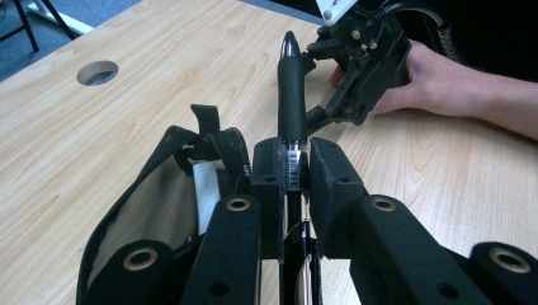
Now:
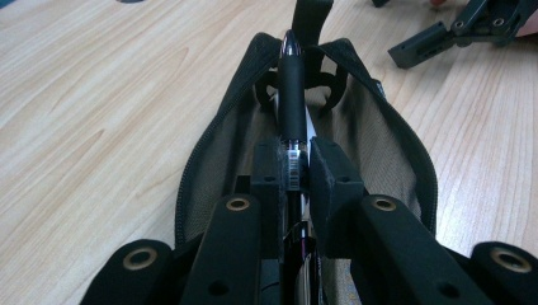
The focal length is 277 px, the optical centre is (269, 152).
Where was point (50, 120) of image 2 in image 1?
[14, 188]
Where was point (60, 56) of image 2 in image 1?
[28, 133]
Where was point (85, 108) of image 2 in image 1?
[45, 177]
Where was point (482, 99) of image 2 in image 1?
[361, 160]
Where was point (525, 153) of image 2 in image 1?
hidden
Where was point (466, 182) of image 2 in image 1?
hidden
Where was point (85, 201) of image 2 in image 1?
[36, 256]
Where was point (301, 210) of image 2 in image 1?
moved
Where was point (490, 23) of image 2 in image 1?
[345, 110]
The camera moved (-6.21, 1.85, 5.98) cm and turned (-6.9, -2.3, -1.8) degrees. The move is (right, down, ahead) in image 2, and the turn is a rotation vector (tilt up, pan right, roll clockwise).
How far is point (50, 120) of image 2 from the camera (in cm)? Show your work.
Match in image 1: (14, 188)
Lens distortion: small
Without the rotation = (14, 188) rotated by (6.9, 2.3, 1.8) degrees = (35, 146)
Shift in y = 146 − 120 = 26 px
Pixels from centre = 146 − 152 = -6 px
Depth = (focal length × move down − pixels from centre × move ahead) / shift = (277 × 1.85 − (-6) × 5.98) / 26 = (512.45 − (-35.88)) / 26 = 548.33 / 26 = 21.1 cm
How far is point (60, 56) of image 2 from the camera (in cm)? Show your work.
Match in image 1: (28, 133)
Lens distortion: small
Without the rotation = (28, 133) rotated by (6.9, 2.3, 1.8) degrees = (44, 93)
Shift in y = 93 − 56 = 37 px
Pixels from centre = 93 − 152 = -59 px
Depth = (focal length × move down − pixels from centre × move ahead) / shift = (277 × 1.85 − (-59) × 5.98) / 37 = (512.45 − (-352.82)) / 37 = 865.27 / 37 = 23.4 cm
